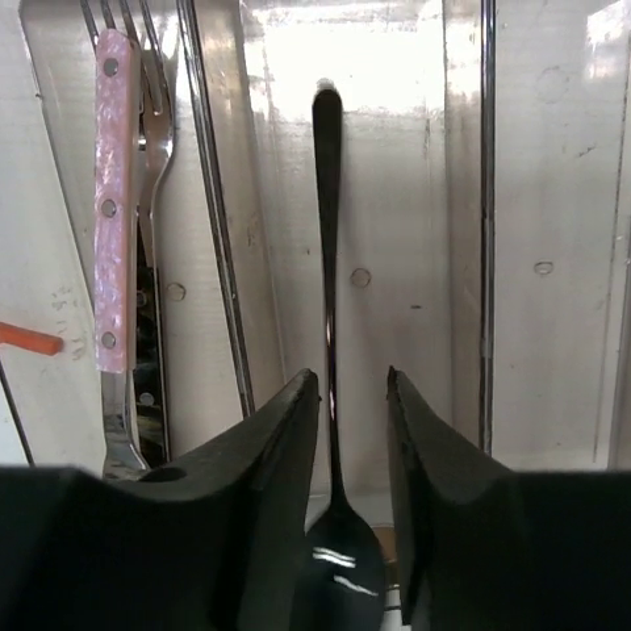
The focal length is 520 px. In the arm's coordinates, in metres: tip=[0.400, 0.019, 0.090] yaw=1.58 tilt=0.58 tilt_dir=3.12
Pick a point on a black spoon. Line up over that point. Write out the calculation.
Black spoon: at (339, 594)
Where the gripper would land: (355, 308)
Error right in the picture ~ -0.004 m
Error up in the picture ~ -0.067 m
Picture right, in the arm's axes = (cos(yaw), sin(yaw)) = (cos(1.58), sin(1.58)) = (-0.009, 1.000)
Picture up, in the arm's axes = (-sin(yaw), cos(yaw)) = (-1.000, -0.009)
Move = error right * picture right + error up * picture up = -0.004 * (-0.009, 1.000) + (-0.067) * (-1.000, -0.009) = (0.067, -0.003) m
New position = tip + move = (0.400, 0.019) + (0.067, -0.003) = (0.467, 0.016) m
Distance to move = sqrt(0.067**2 + (-0.003)**2) = 0.067 m
Lined up to begin with (within 0.02 m)? 0.067 >= 0.02, so no
